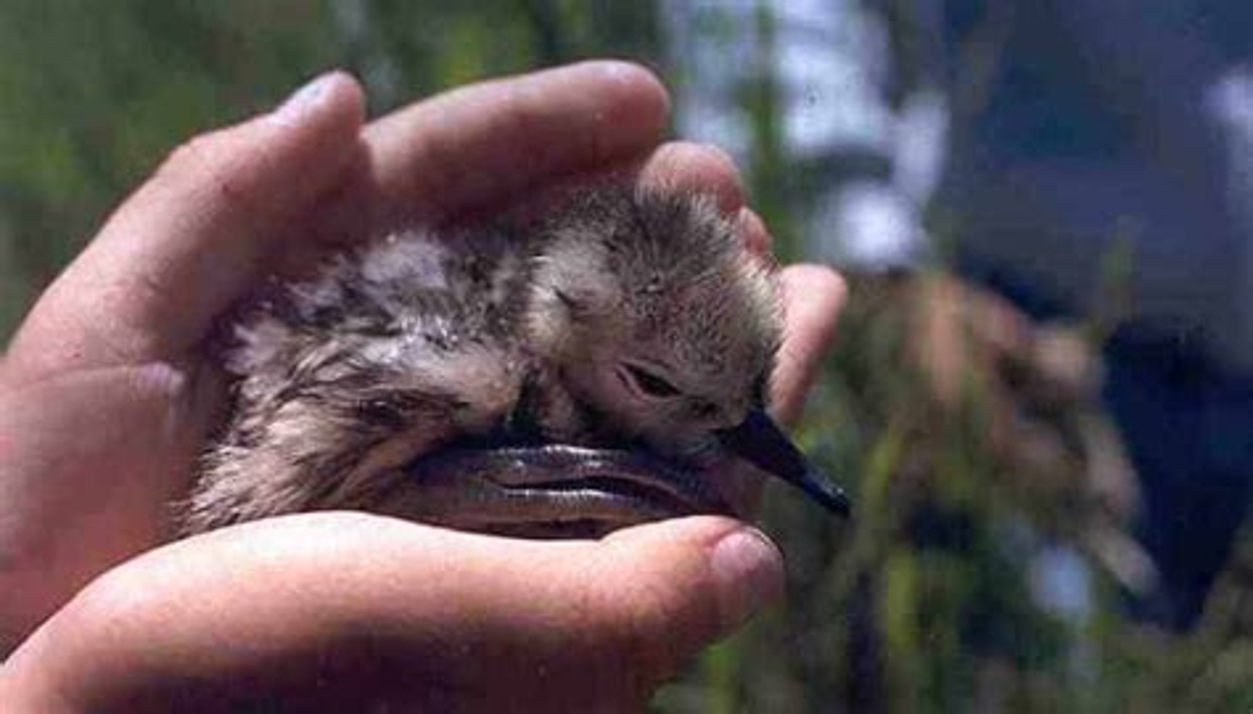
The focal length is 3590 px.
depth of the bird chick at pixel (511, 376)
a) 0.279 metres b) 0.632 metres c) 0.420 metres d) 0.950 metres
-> c
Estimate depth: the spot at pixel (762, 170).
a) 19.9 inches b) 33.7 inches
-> a
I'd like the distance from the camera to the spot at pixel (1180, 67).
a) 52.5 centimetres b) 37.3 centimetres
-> a
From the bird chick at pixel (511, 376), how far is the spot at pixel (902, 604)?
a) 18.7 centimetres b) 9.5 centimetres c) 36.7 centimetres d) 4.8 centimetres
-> b
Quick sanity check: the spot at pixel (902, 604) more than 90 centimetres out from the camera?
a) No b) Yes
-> a
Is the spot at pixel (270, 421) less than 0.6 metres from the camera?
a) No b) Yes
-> b
